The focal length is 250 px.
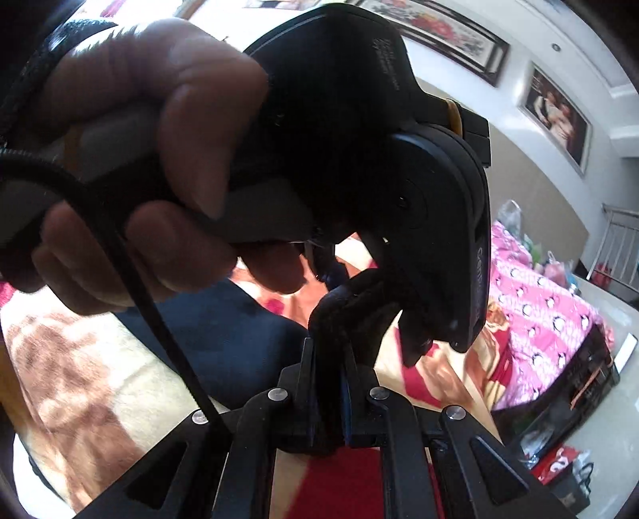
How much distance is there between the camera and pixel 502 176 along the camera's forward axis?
117.2cm

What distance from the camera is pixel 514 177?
113.6 centimetres

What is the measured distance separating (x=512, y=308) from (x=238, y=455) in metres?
1.091

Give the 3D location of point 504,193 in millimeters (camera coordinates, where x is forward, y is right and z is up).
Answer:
(1211, 1219, 589)

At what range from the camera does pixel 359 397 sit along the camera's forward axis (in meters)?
0.081

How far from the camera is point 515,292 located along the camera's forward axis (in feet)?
2.654

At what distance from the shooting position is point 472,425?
0.058m

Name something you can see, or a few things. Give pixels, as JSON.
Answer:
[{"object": "black cable", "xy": [132, 280]}, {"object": "pink printed quilt", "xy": [543, 319]}, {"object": "pants", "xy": [348, 304]}]

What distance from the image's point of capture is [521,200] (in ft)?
3.852

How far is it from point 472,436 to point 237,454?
6.9 cm

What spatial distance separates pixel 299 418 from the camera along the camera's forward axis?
75 millimetres

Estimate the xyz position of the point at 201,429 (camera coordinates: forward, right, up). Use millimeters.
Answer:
(62, -38, -47)

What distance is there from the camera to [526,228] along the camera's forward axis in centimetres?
119.8
